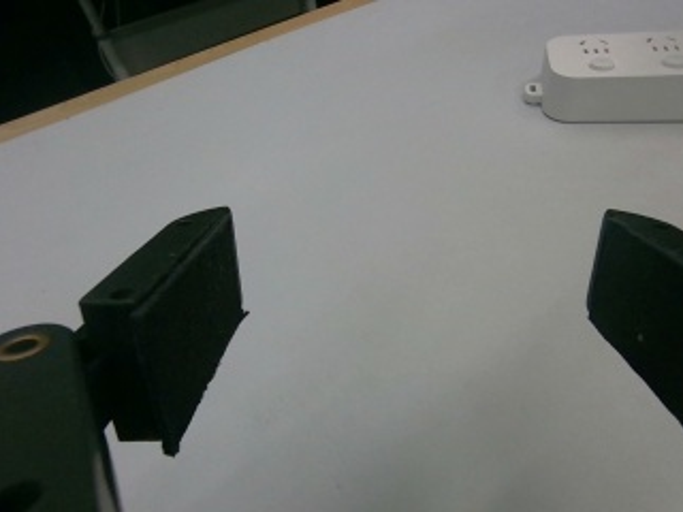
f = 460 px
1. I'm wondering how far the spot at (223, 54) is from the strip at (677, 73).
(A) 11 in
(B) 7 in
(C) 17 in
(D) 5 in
C
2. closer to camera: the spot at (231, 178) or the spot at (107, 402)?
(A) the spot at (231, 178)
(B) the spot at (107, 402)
B
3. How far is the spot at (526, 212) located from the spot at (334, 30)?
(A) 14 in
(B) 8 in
A
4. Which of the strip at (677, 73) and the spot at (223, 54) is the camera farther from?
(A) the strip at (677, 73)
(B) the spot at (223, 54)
B
